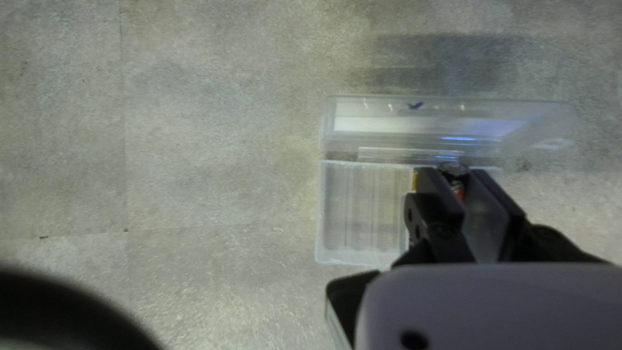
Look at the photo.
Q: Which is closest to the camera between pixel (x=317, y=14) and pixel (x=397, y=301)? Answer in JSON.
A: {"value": "pixel (x=397, y=301)"}
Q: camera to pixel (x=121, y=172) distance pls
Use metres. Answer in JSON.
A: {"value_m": 0.215}
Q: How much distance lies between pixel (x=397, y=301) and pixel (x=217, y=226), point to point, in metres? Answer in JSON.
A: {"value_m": 0.159}
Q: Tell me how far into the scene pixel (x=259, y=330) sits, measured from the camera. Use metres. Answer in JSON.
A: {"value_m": 0.208}
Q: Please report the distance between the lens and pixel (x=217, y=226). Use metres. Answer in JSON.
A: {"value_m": 0.212}
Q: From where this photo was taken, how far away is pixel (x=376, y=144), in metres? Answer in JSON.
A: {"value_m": 0.208}
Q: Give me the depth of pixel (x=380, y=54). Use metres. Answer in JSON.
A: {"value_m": 0.213}
